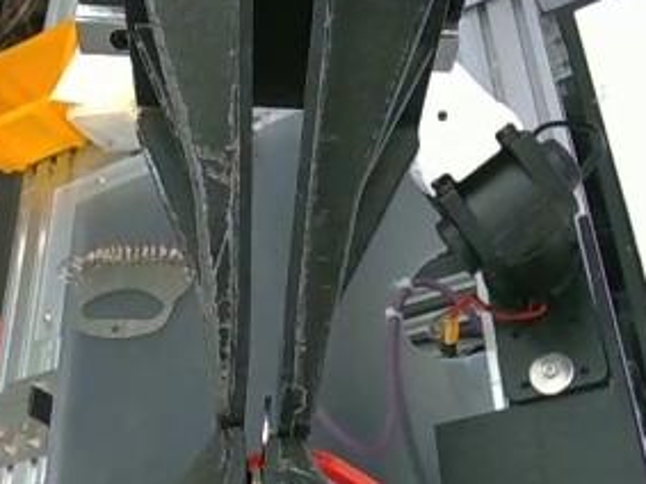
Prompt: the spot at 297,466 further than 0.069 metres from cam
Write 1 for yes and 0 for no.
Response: 1

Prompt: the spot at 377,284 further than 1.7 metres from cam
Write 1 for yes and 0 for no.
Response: 0

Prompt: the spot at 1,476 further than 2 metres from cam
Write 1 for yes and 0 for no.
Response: 0

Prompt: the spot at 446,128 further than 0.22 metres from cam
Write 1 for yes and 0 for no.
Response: 1

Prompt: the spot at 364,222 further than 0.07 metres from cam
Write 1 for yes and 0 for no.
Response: 1

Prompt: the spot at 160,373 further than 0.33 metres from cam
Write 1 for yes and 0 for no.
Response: 1

